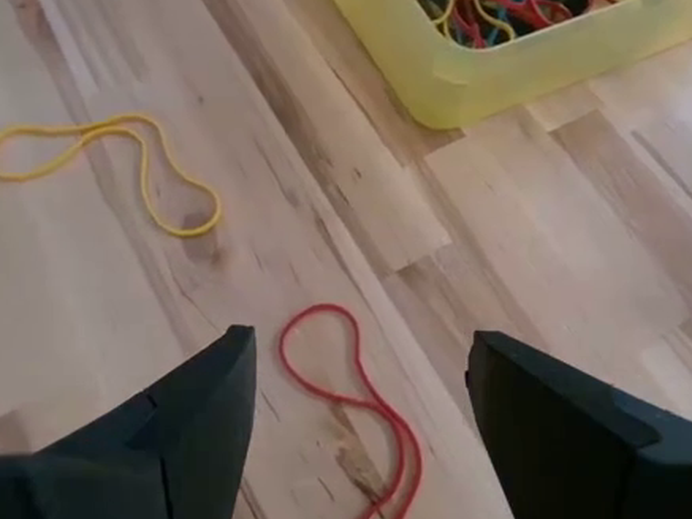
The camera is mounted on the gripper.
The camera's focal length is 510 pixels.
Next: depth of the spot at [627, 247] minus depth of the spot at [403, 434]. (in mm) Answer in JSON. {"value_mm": 48}
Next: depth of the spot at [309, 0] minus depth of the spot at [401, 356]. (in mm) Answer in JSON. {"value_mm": 87}
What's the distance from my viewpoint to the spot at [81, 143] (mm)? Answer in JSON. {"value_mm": 255}
